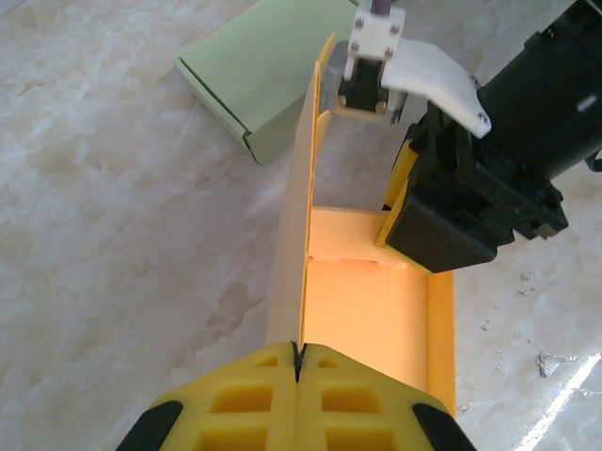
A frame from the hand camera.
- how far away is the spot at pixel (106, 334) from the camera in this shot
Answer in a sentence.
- The camera's distance to the spot at pixel (106, 334) comes out to 27.5 cm.
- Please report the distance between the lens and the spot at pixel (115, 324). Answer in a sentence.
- Along the camera's viewing axis, the spot at pixel (115, 324) is 27.7 cm out.
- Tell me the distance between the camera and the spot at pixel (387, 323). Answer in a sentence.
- From where the picture was taken, the spot at pixel (387, 323) is about 25.4 cm away.
